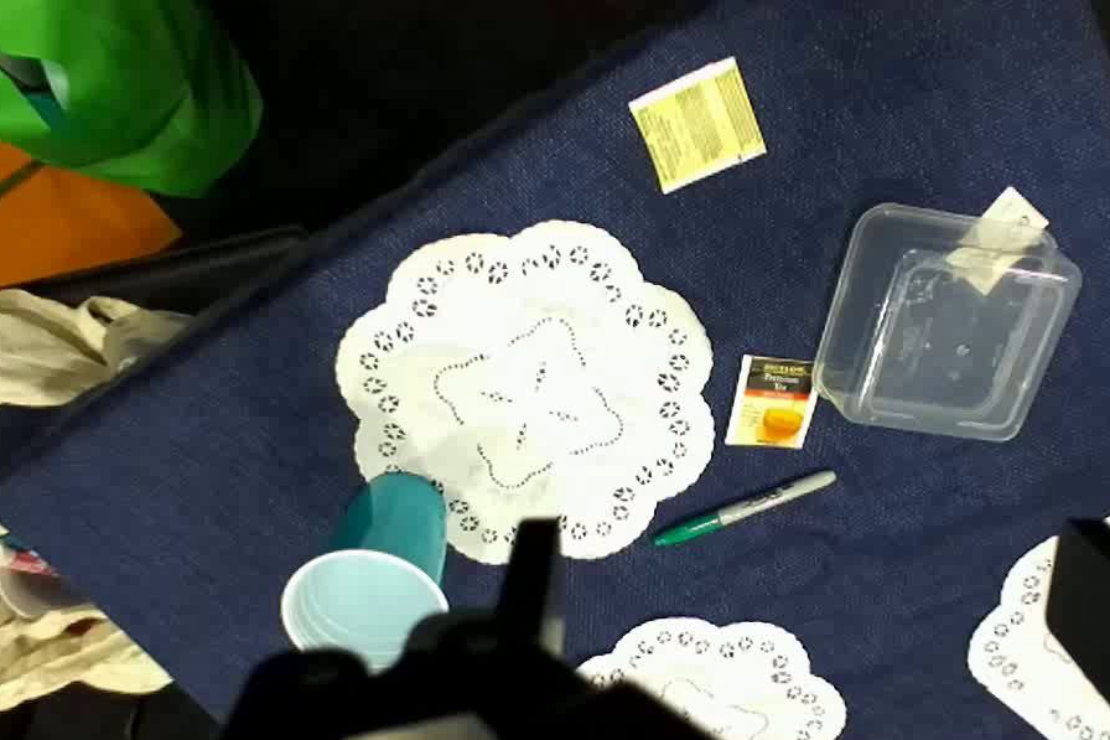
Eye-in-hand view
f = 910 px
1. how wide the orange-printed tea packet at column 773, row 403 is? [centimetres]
5.5
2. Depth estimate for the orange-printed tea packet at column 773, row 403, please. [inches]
24.0
